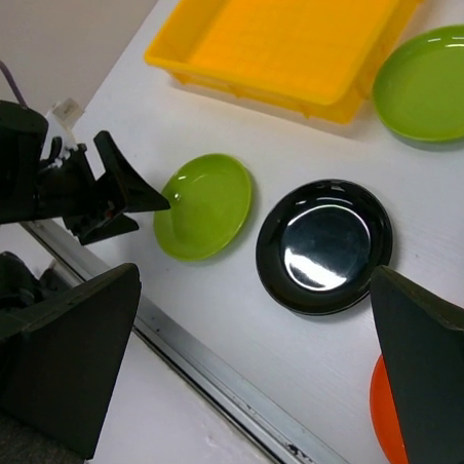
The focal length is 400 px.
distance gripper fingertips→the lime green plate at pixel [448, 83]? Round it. 0.39 m
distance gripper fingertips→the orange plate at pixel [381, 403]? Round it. 0.26 m
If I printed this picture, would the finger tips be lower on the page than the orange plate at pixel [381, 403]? no
